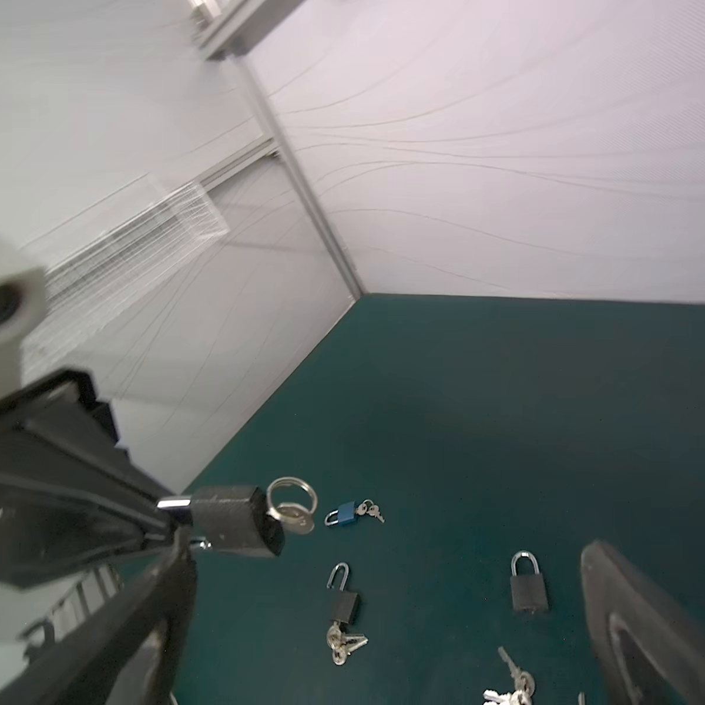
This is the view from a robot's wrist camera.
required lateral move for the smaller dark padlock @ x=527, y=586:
Right
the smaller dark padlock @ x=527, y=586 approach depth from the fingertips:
17 centimetres
